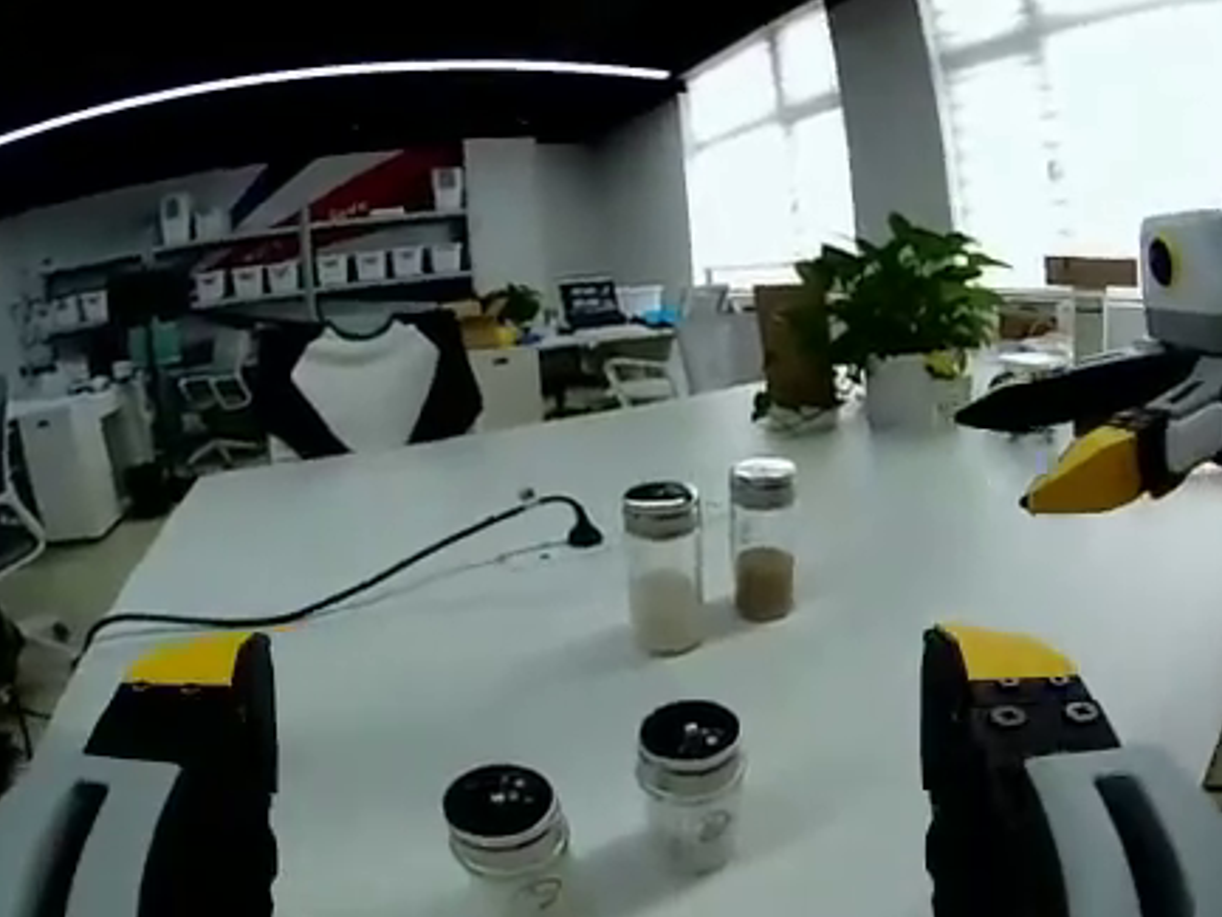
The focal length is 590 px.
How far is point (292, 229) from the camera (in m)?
4.54
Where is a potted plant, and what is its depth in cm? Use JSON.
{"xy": [907, 306], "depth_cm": 88.3}
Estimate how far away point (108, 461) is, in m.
2.51
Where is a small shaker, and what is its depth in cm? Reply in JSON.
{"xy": [692, 766], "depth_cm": 19.3}
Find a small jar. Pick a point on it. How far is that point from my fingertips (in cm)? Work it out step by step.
Where the fingertips would meet: at (590, 606), depth ≈ 12.4 cm
Small jar: at (661, 517), depth ≈ 38.7 cm
Forward = object depth - fingertip depth = 38.7 - 12.4 = 26.3 cm
Right of the fingertips ≈ 4.3 cm
Down from the fingertips ≈ 4.3 cm
Distance = sqrt(forward^2 + right^2 + down^2) = sqrt(26.3^2 + 4.3^2 + 4.3^2) = 27.0 cm
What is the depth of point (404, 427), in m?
1.17
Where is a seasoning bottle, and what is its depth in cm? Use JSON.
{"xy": [506, 822], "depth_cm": 16.5}
